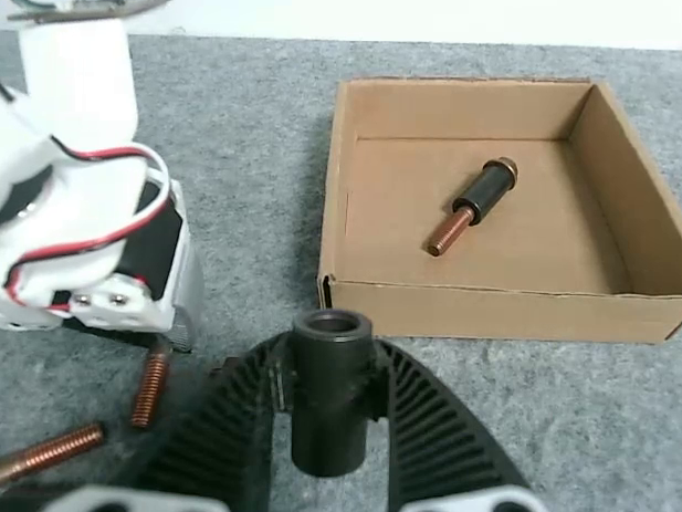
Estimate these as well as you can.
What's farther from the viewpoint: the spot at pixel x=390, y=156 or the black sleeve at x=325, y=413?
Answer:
spot at pixel x=390, y=156
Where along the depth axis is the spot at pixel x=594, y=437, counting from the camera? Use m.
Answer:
0.189
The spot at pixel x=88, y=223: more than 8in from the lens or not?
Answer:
Nope
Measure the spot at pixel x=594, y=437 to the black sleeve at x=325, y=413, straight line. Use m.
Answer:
0.132
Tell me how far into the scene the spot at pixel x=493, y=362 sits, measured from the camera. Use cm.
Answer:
21.3
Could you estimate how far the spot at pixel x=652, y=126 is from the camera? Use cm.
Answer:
32.6
